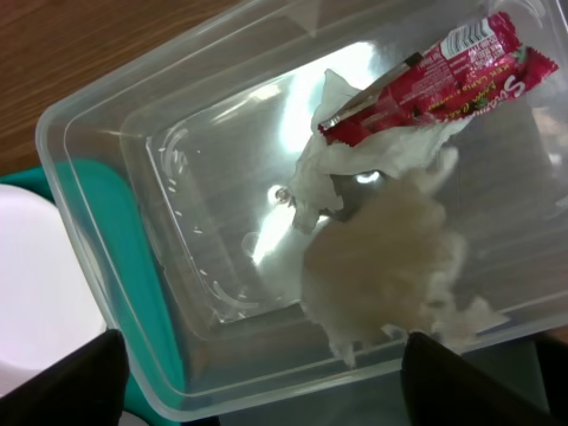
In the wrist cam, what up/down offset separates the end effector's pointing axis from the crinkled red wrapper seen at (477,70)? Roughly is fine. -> Shift 5 cm up to line up.
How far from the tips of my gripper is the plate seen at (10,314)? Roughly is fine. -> Around 34 cm, I'd say.
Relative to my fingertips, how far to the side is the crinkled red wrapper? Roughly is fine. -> 13 cm right, approximately.
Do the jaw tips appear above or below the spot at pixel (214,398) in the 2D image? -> The jaw tips appear above the spot at pixel (214,398) in the 2D image.
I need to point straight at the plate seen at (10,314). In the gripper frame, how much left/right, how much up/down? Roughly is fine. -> It's 23 cm left and 15 cm down.
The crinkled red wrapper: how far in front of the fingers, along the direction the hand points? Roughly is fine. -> About 17 cm, forward only.
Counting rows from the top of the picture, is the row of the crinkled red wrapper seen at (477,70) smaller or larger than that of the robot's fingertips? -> The row number is smaller for the crinkled red wrapper seen at (477,70).
